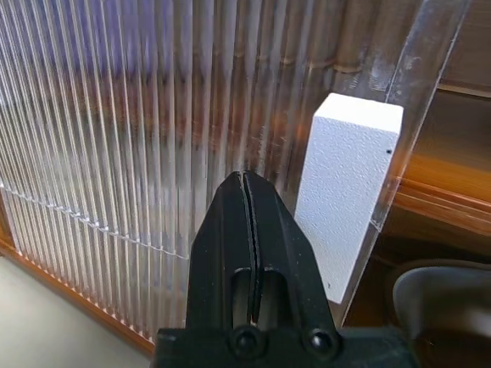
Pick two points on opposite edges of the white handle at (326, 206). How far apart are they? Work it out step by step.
True span ≈ 1.7 cm
Opposite edges: (297, 200), (371, 216)
Apparent span = √((371 - 297)² + (216 - 200)²) = 76 px
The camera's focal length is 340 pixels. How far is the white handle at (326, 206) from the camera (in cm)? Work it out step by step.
Depth = focal length × true span / apparent span = 340 × 1.7 / 76 = 7.6 cm
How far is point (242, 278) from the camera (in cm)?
7.0
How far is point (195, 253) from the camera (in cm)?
7.6
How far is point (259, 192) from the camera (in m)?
0.098
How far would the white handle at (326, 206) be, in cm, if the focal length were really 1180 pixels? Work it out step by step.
Depth = focal length × true span / apparent span = 1180 × 1.7 / 76 = 26.4 cm
